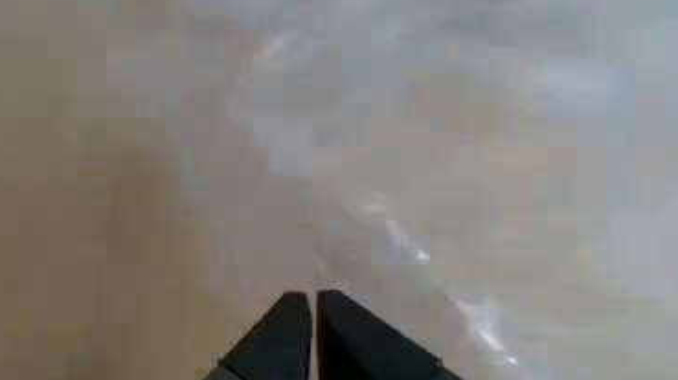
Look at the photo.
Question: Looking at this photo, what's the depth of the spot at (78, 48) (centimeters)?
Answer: 16.8cm

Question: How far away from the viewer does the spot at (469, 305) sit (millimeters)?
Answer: 161mm

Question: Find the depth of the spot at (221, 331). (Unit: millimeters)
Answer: 140mm

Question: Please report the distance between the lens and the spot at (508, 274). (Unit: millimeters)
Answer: 168mm

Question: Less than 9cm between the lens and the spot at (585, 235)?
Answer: no

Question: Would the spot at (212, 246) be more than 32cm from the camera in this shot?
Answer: no

